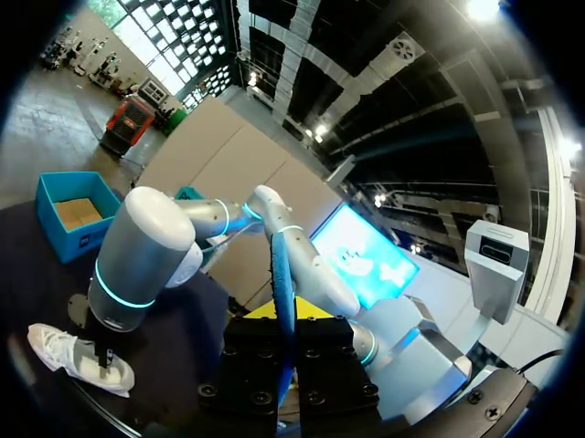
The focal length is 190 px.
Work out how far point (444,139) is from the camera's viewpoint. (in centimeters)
Point (444,139) sits about 308.7 cm away.
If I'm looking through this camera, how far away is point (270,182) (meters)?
The depth is 2.192 m.
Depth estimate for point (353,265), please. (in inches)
Looks like 70.5 in.
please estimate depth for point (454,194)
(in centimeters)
Roughly 403.6 cm from the viewpoint.
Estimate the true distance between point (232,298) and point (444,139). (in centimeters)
Close to 524.2 cm.
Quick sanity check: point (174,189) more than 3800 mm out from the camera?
nope
